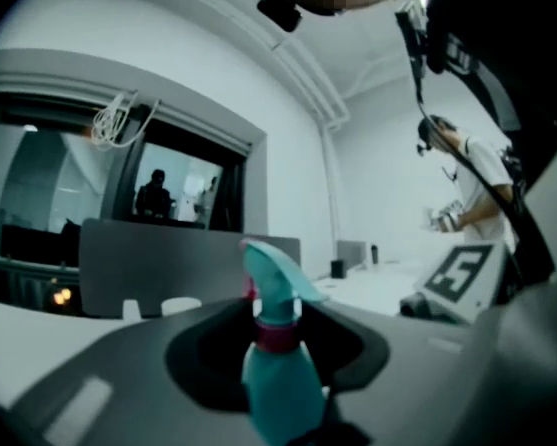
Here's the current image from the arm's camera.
Query: Along the viewing direction, how far away is the spot at (205, 102)?
a. 96 centimeters b. 46 centimeters c. 139 centimeters d. 67 centimeters
Result: d
Query: Between the spot at (352, 194) and the spot at (147, 247), which is nearer the lens?
a. the spot at (352, 194) b. the spot at (147, 247)
Result: b
Query: Which object lies further away from the lens, the spot at (242, 218) or the spot at (352, 212)?
a. the spot at (242, 218) b. the spot at (352, 212)
Result: b
Query: Compute the depth of the spot at (204, 113) in camera coordinates.
a. 39 centimeters b. 74 centimeters
Result: b
Query: Length of the straight line joining the spot at (352, 212) and the spot at (242, 218)?
a. 153 centimeters b. 262 centimeters
Result: a
